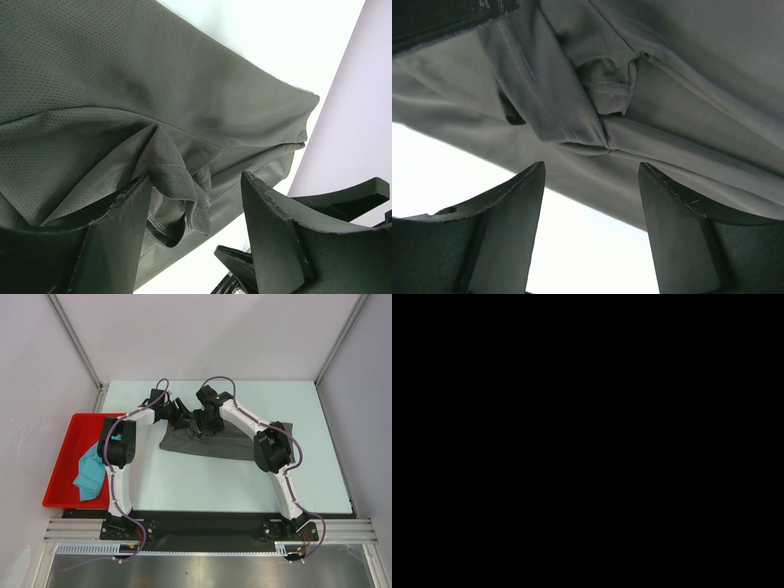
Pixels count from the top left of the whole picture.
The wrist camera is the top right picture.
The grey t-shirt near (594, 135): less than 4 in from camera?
No

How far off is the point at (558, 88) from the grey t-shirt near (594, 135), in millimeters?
42 mm

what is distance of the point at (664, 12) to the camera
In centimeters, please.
15.4 cm

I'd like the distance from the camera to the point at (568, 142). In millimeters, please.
193 mm

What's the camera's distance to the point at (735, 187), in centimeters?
20.7 cm

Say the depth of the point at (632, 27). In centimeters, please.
15.5 cm

